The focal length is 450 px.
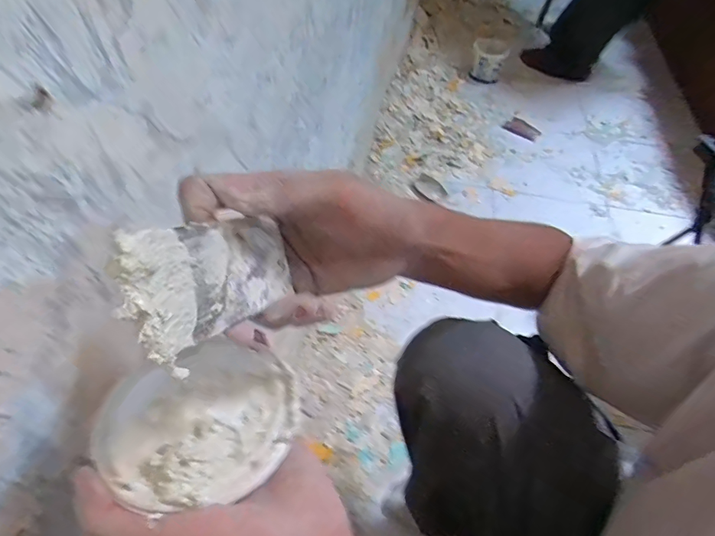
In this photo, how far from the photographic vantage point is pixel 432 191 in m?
1.212

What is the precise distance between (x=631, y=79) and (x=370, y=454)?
1.696 metres

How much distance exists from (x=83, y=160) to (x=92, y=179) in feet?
0.043

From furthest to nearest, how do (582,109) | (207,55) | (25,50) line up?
(582,109) > (207,55) > (25,50)

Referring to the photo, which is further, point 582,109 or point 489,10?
point 489,10

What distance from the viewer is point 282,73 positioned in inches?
20.22

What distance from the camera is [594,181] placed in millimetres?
1313

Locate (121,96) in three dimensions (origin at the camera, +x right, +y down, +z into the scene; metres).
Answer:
(-0.138, -0.101, 0.266)

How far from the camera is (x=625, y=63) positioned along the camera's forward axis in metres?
1.710

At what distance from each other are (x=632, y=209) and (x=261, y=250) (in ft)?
4.352

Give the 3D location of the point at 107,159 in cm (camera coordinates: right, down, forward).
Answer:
(-14.6, -6.3, 26.5)

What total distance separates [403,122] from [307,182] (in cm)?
116.1

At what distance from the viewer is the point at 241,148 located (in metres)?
0.452

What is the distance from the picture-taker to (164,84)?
306 mm

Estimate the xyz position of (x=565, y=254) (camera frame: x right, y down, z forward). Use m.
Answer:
(0.188, -0.012, 0.410)

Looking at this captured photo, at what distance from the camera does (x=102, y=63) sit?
24.7 cm

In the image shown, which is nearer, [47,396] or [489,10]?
[47,396]

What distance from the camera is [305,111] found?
2.101 ft

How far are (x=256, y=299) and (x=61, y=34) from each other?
156mm

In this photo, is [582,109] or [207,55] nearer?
[207,55]

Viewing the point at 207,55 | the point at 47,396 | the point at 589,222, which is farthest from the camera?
the point at 589,222

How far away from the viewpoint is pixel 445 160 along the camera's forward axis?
1286 mm
